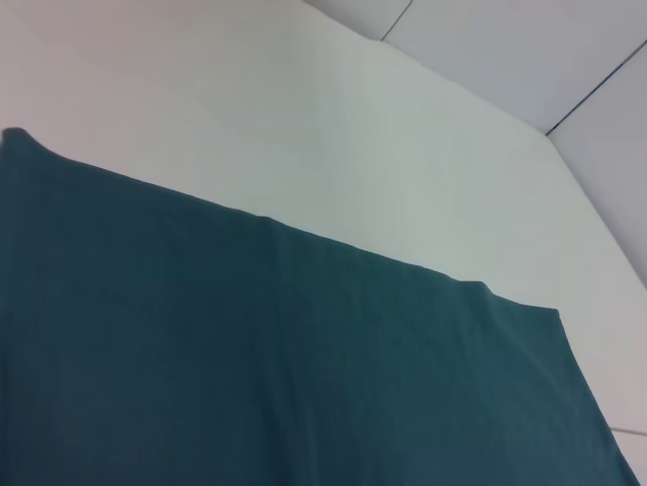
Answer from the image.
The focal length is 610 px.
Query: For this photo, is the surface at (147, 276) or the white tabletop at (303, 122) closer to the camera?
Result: In this photo, of the surface at (147, 276) and the white tabletop at (303, 122), the one closer to the camera is the surface at (147, 276).
